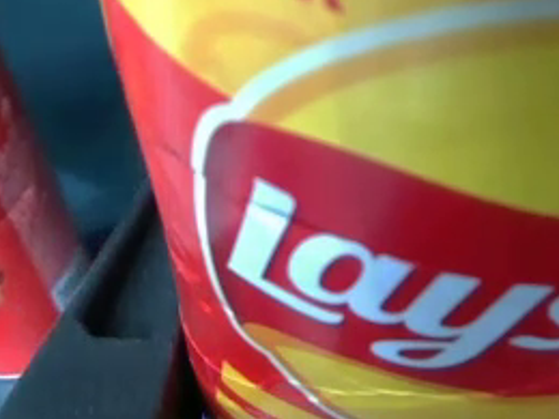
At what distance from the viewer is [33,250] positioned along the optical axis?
0.295 meters

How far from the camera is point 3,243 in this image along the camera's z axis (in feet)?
0.931

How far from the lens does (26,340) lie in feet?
1.045

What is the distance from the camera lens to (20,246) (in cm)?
29.0

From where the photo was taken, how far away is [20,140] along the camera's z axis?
10.76 inches

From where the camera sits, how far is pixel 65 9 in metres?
0.534
